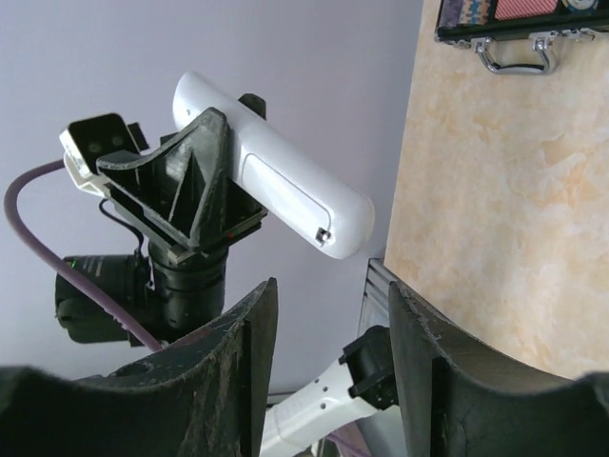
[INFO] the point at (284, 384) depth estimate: 834 millimetres.
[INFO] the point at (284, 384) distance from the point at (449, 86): 631 millimetres.
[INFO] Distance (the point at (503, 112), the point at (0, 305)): 764 millimetres.
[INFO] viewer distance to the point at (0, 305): 663 millimetres.
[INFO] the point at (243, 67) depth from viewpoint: 650 millimetres.
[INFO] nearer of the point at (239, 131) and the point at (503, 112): The point at (239, 131).
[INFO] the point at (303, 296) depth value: 786 millimetres.
